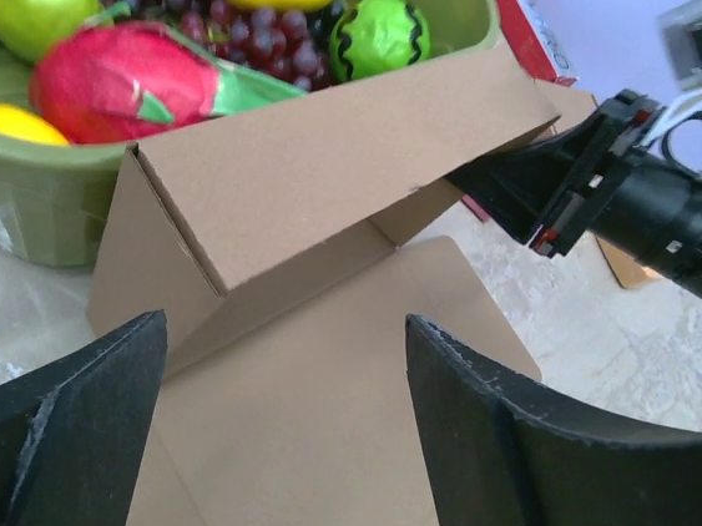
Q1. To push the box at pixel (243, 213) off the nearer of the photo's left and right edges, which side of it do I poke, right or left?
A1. Right.

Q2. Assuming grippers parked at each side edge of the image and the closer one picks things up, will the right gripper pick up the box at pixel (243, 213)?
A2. No.

